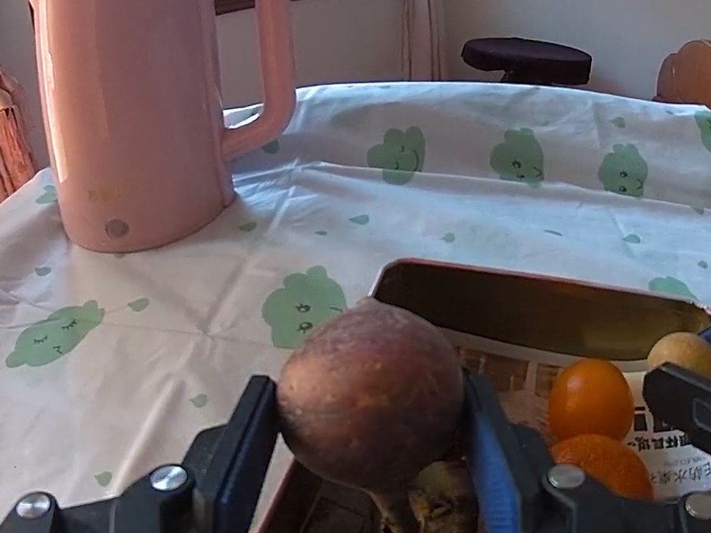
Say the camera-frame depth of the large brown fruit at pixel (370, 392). approximately 9.6 centimetres
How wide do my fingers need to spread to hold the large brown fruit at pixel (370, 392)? approximately 4.4 centimetres
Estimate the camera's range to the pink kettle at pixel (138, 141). approximately 27.1 centimetres
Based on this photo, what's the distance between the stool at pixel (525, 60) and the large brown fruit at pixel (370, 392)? approximately 201.1 centimetres
